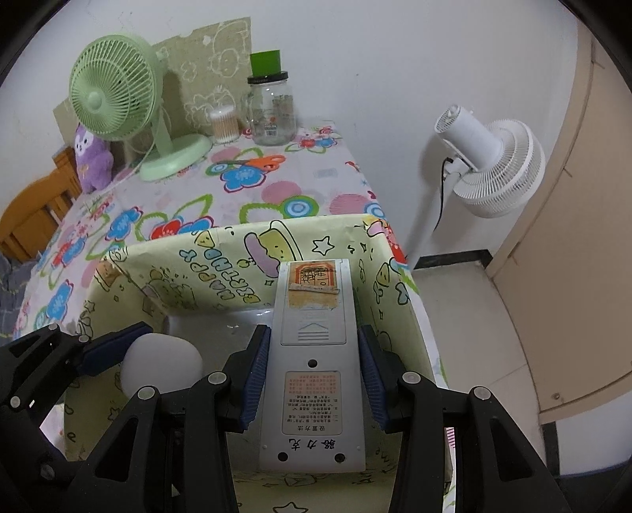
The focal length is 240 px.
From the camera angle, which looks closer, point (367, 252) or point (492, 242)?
point (367, 252)

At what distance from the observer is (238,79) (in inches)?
15.52

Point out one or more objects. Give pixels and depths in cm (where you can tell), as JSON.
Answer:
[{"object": "long grey-white plastic remote control", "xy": [311, 355], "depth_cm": 10.8}, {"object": "pale green desk fan", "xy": [115, 87]}, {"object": "green cap", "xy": [266, 63], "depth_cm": 28.6}]

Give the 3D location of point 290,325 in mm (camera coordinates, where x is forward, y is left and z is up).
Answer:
(120, 12, -28)

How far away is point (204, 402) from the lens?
0.208ft

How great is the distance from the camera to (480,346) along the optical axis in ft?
2.872

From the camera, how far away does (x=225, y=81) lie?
0.391 m

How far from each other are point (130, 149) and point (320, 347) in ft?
2.272

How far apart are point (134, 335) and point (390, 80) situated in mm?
645

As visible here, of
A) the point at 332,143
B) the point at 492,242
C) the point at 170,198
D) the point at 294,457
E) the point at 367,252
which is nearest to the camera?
the point at 294,457

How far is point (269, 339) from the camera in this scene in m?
0.116

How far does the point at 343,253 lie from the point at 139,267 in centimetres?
14.2

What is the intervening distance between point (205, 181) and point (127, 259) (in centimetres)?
26.4

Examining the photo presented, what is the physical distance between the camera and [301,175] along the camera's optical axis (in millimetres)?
342

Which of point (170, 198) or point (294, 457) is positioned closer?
point (294, 457)

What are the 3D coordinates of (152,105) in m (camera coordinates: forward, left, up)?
(0.253, 0.255, 0.259)

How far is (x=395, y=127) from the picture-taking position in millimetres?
532

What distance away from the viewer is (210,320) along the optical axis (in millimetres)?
194
